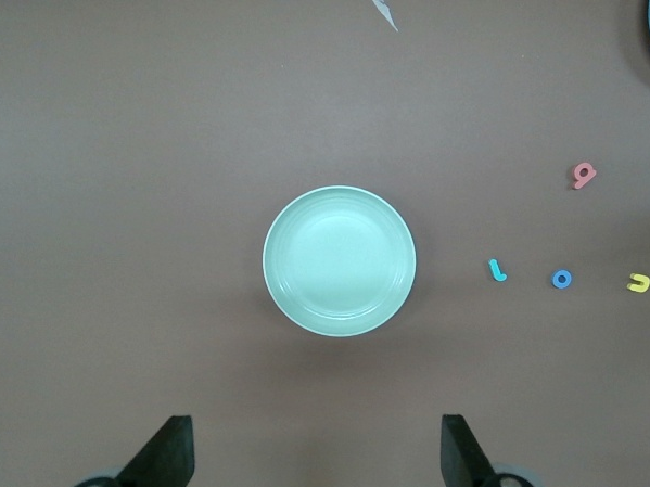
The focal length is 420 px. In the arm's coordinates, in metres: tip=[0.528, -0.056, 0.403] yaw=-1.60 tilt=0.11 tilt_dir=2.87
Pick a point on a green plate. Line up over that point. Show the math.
Green plate: at (338, 255)
Spot straight below the gripper: (345, 252)
Error right in the image: about -0.010 m
Error up in the image: about -0.004 m
Image right, in the arm's axes = (cos(yaw), sin(yaw)) = (cos(-1.60), sin(-1.60)) = (-0.029, -1.000)
Image up, in the arm's axes = (-sin(yaw), cos(yaw)) = (1.000, -0.029)
Move = error right * image right + error up * image up = -0.010 * (-0.029, -1.000) + (-0.004) * (1.000, -0.029) = (-0.004, 0.010) m
Target = tip + move = (0.528, -0.056) + (-0.004, 0.010) = (0.524, -0.046) m
Distance to move = sqrt((-0.004)^2 + 0.010^2) = 0.011 m
Lined up before the move (within 0.02 m)? 0.011 < 0.02, so yes
